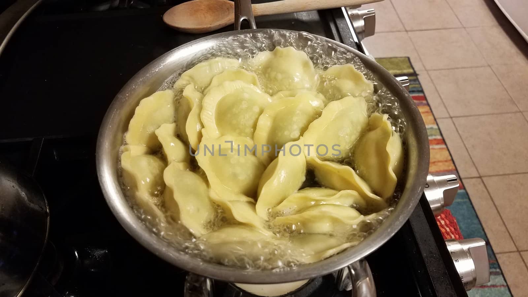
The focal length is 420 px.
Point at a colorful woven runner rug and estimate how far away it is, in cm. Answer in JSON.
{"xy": [447, 167], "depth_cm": 82.3}
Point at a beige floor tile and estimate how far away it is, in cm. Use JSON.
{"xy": [472, 92], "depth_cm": 95.3}
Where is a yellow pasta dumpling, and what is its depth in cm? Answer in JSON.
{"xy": [319, 199], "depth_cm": 34.8}
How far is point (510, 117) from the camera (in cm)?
91.1
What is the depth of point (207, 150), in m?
0.37
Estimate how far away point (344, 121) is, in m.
0.38
